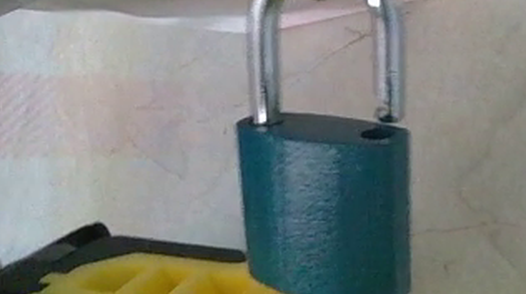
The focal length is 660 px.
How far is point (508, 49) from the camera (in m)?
0.129
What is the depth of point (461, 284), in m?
0.137
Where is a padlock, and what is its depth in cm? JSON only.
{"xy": [323, 178], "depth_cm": 8.5}
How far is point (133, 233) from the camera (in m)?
0.286
